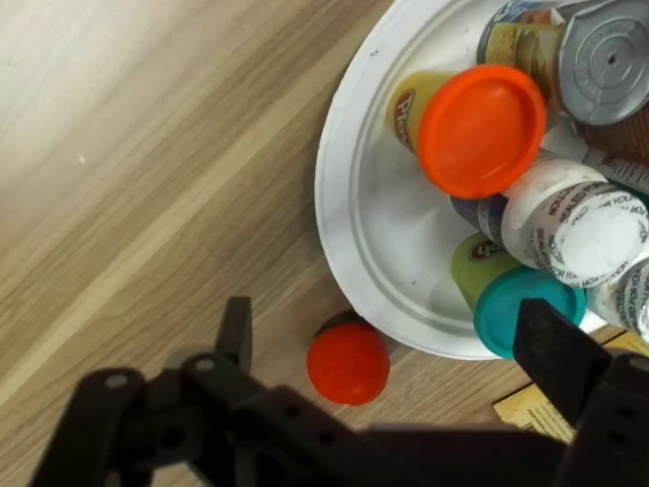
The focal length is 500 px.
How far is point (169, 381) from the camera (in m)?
0.115
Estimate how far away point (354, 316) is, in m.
0.285
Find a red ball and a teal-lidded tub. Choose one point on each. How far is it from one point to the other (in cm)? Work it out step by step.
Red ball: pixel (349, 364), depth ≈ 24.8 cm
Teal-lidded tub: pixel (499, 314), depth ≈ 22.9 cm
Offset in the image plane ≈ 7.2 cm
Depth offset = 24.8 − 22.9 = 1.9 cm
Distance = √(offset in the image plane² + depth offset²) = √(7.2² + 1.9²) = 7.4 cm
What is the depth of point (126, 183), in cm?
23.9
